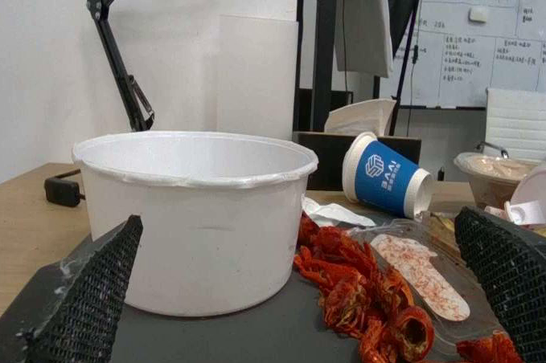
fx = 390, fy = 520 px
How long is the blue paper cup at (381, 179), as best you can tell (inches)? 5.4 inches
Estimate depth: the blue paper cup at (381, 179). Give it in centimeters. 59.7 centimeters
